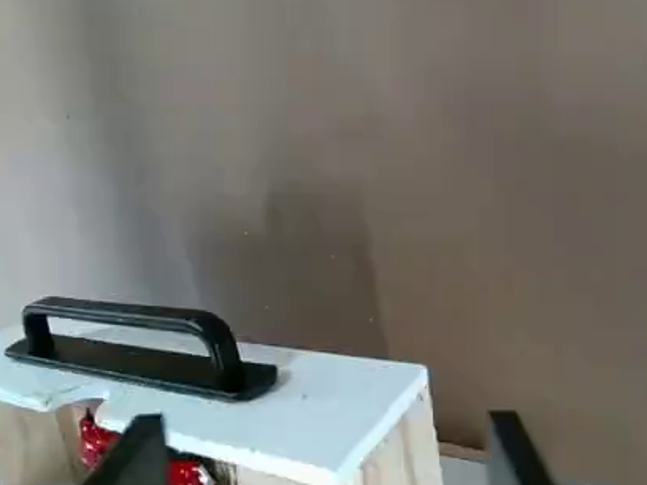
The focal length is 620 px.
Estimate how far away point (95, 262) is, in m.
0.583
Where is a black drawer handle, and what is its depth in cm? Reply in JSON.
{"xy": [221, 374], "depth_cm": 28.0}
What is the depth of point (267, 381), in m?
0.278
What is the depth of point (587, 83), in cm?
31.1
